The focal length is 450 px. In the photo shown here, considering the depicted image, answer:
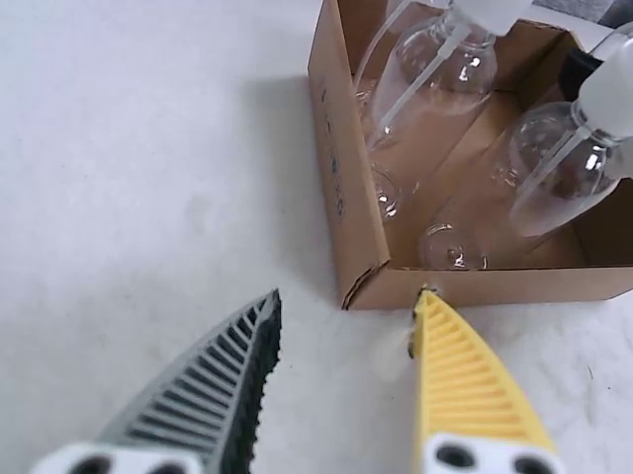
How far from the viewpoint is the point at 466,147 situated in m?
0.290

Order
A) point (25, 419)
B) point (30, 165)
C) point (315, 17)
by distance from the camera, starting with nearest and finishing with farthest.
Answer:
1. point (25, 419)
2. point (30, 165)
3. point (315, 17)

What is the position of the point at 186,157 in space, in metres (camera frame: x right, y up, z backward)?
(-0.069, 0.043, -0.234)

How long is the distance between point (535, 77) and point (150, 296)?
0.954 feet

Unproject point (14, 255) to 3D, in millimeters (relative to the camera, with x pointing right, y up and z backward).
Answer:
(-132, -7, -194)

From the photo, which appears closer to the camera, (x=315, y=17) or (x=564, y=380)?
(x=564, y=380)

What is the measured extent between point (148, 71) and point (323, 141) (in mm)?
112

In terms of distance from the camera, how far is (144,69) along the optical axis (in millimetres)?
261

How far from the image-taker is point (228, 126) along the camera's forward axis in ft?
0.818

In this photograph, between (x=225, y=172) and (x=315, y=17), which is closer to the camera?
(x=225, y=172)

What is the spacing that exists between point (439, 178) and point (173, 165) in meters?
0.155

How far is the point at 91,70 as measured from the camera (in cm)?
25.4

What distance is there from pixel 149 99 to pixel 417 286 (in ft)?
0.585

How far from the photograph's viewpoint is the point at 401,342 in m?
0.203

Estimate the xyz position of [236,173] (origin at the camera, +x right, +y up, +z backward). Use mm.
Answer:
(-43, 35, -234)

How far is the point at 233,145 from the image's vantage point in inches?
9.59

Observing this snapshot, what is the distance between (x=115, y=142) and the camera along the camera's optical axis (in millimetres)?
232

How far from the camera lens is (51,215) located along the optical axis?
0.206 m

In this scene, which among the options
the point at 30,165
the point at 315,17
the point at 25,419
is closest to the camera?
the point at 25,419

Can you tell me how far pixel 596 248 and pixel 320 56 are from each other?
0.193m

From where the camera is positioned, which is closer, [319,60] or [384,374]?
[384,374]

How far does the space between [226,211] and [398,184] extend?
92mm

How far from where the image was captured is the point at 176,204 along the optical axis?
219 mm
